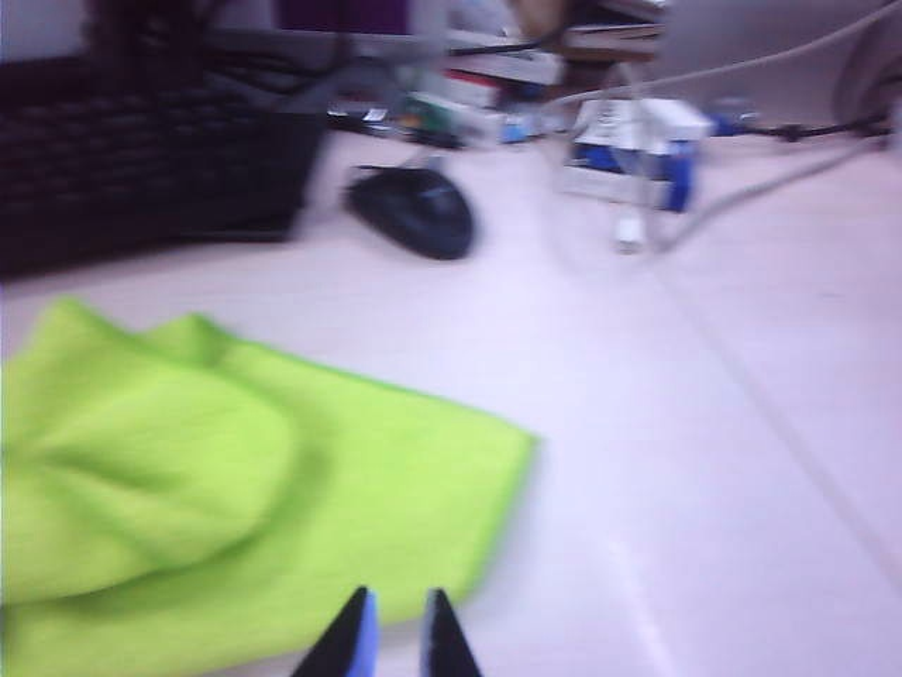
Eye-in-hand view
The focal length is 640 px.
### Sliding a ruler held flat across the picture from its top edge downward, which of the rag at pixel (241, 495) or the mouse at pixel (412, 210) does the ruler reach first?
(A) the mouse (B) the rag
A

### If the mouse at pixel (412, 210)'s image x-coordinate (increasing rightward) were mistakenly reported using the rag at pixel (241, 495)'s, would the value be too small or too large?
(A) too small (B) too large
A

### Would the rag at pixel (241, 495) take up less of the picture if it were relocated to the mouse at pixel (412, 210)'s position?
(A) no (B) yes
B

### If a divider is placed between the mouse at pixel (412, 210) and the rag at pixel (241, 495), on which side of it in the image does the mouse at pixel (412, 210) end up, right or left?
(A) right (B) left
A

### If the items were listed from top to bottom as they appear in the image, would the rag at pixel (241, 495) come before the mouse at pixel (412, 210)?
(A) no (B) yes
A

